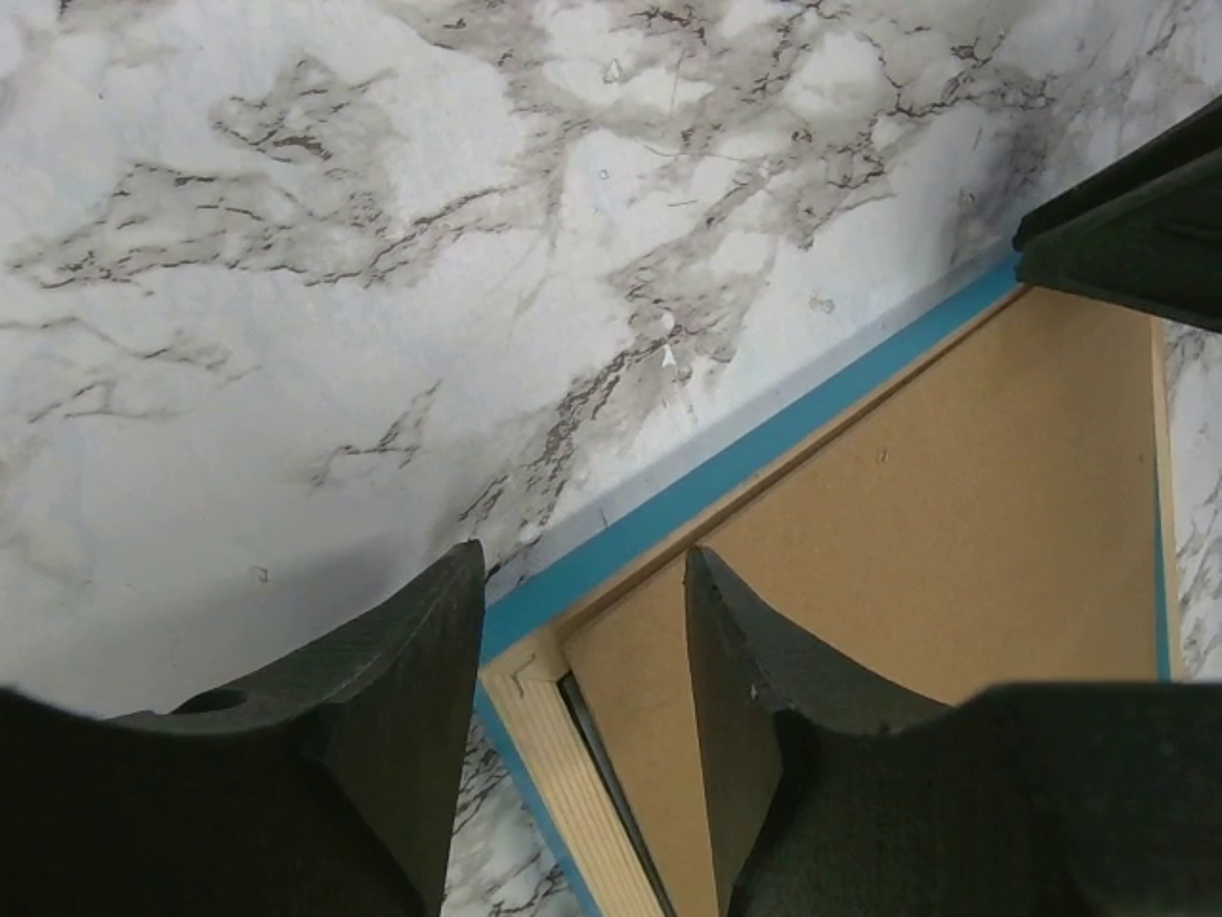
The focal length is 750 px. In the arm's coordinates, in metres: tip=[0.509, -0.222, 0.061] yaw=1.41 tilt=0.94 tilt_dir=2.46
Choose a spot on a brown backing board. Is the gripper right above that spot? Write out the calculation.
Brown backing board: at (961, 539)
Where the gripper would land: (501, 533)
Offset right in the picture ~ 0.174 m
Offset up in the picture ~ -0.019 m
Picture right, in the arm's axes = (cos(yaw), sin(yaw)) = (cos(1.41), sin(1.41)) = (0.160, 0.987)
Picture up, in the arm's axes = (-sin(yaw), cos(yaw)) = (-0.987, 0.160)
Move = offset right * picture right + offset up * picture up = 0.174 * (0.160, 0.987) + (-0.019) * (-0.987, 0.160) = (0.047, 0.169) m
Goal = tip + move = (0.509, -0.222) + (0.047, 0.169) = (0.556, -0.053) m
Length of the move = sqrt(0.047**2 + 0.169**2) = 0.175 m
Lined up (within 0.02 m)? 0.175 >= 0.02, so no
